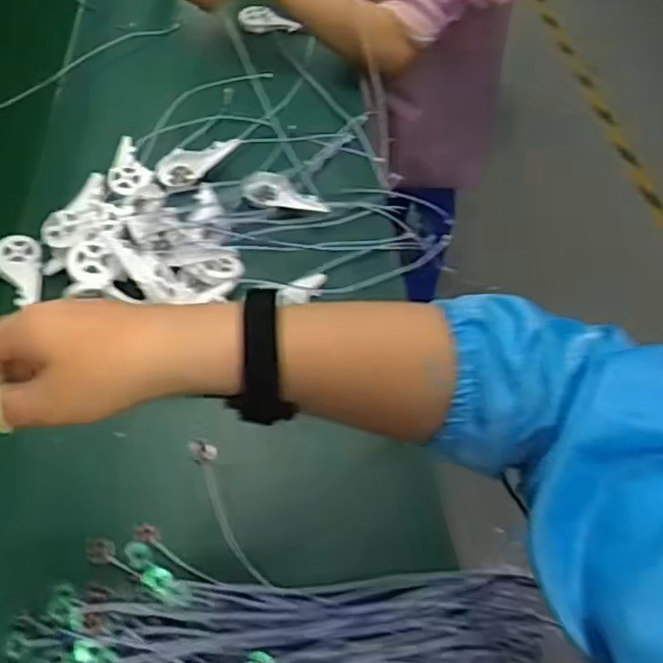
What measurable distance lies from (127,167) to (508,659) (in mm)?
545

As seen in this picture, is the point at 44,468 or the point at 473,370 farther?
the point at 44,468

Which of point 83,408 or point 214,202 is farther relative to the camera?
point 214,202

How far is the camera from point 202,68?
820mm

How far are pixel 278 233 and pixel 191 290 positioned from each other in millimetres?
117

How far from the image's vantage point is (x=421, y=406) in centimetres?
37.4

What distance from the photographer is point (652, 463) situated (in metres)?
0.325

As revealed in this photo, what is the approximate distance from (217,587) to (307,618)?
0.212ft

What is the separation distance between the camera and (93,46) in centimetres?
81.3

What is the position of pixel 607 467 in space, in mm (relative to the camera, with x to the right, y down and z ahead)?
(116, 55, 334)

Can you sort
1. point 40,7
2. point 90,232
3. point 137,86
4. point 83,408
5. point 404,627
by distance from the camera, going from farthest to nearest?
point 40,7 > point 137,86 > point 90,232 > point 404,627 > point 83,408

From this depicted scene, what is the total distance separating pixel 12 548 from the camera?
1.778 ft

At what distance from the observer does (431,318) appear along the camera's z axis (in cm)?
36.5

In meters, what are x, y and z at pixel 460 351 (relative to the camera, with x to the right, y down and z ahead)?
(0.062, 0.007, 0.360)

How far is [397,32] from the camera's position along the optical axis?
0.795 meters

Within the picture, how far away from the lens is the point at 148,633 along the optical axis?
18.84 inches

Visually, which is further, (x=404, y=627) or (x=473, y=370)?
(x=404, y=627)

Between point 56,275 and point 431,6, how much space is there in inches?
21.11

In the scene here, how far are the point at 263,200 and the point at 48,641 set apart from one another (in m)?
0.444

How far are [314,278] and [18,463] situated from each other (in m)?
0.311

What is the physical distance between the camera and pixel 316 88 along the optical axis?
0.827 m

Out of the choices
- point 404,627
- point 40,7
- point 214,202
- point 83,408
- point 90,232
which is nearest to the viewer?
point 83,408

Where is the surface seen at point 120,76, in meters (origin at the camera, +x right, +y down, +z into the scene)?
(-0.263, -0.318, 0.786)
